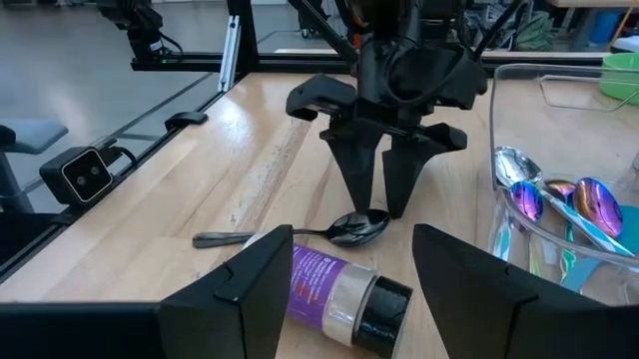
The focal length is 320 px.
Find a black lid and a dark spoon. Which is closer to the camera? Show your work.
Black lid: pixel (375, 335), depth ≈ 17.4 cm
Dark spoon: pixel (355, 228), depth ≈ 26.9 cm
Depths: 17.4 < 26.9
Closer to the camera: black lid
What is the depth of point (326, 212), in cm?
30.6
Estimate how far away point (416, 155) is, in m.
0.291
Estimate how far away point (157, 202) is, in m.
0.328
